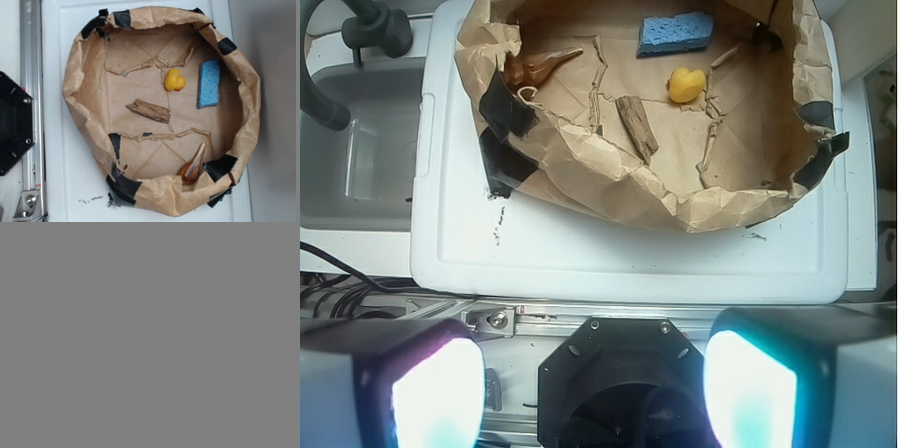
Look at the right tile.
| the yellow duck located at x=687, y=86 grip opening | 33 mm |
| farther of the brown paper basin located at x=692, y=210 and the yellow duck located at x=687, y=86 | the yellow duck |
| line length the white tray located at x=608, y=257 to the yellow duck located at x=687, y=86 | 166 mm |
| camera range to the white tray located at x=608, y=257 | 279 mm |
